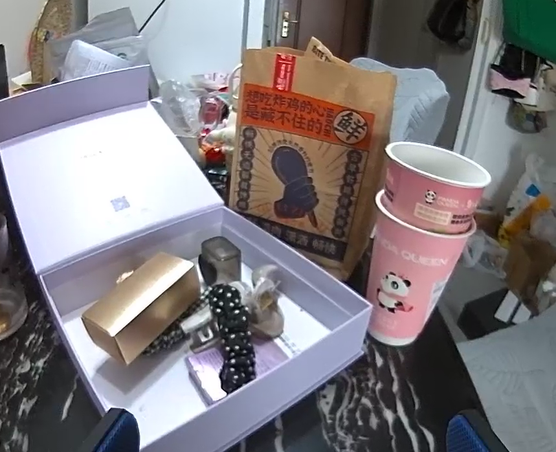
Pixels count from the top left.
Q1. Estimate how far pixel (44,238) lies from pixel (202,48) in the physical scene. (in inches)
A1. 33.5

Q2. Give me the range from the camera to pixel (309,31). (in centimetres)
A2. 357.6

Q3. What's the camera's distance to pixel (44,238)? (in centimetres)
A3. 35.4

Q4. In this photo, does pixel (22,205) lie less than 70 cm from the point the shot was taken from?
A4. Yes

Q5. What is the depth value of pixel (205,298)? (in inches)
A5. 14.1

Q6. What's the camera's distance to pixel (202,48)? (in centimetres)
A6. 103.5

